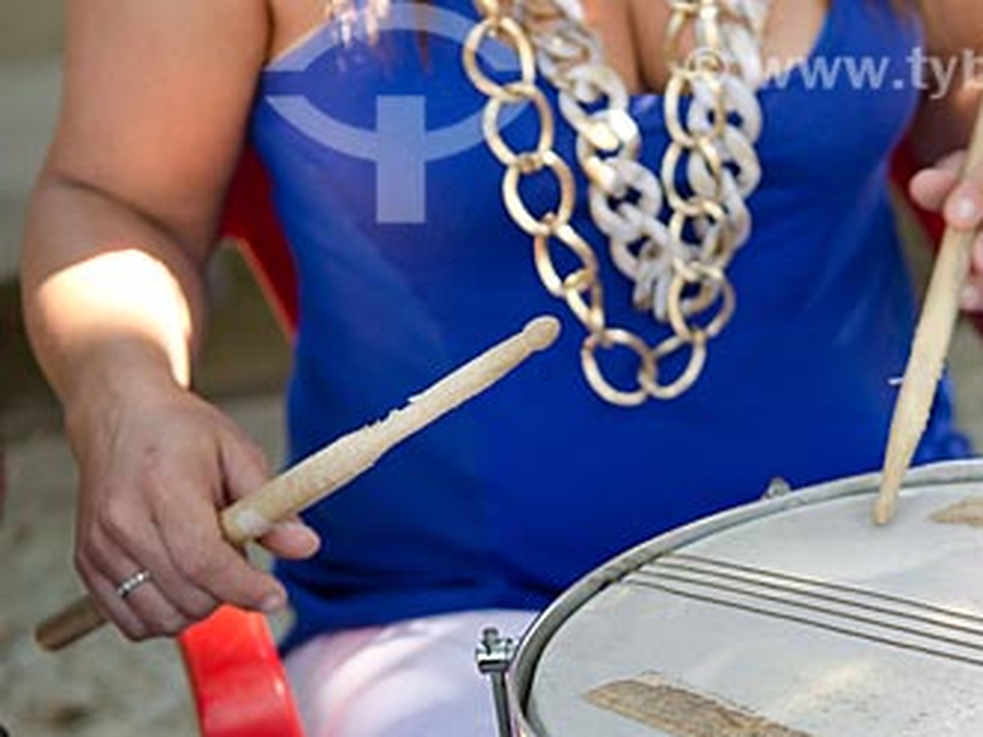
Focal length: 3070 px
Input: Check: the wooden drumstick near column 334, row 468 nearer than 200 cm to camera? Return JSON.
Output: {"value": true}
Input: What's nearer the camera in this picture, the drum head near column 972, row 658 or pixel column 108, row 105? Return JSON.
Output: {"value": "drum head near column 972, row 658"}
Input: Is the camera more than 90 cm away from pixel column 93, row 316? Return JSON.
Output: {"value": true}
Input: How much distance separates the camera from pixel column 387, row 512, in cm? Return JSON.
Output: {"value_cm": 143.6}
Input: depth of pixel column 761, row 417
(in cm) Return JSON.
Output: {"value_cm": 145.5}
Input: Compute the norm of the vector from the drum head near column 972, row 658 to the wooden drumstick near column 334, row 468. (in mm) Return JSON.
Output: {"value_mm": 250}
